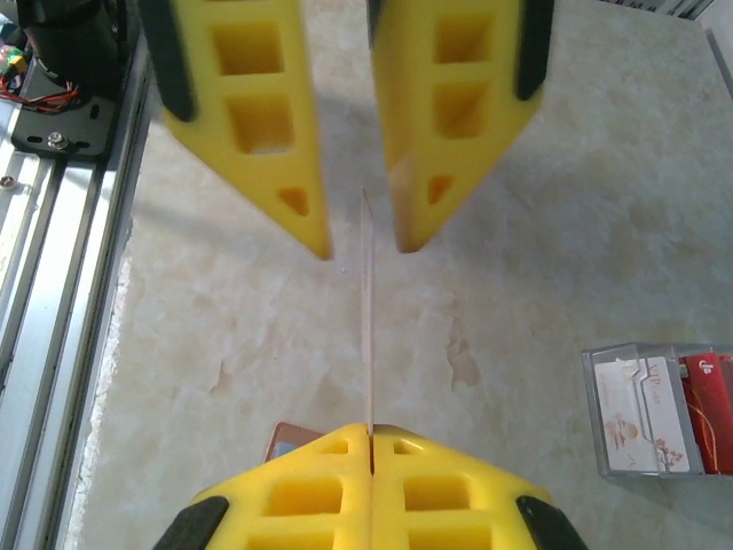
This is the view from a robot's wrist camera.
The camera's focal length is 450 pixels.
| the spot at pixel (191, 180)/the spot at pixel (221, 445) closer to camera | the spot at pixel (221, 445) |
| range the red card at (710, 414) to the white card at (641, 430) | 5.1 centimeters |
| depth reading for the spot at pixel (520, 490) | 6.5 centimeters |
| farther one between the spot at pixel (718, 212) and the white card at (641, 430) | the spot at pixel (718, 212) |
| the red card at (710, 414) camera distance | 34.2 centimeters |
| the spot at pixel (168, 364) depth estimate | 32.7 centimeters |
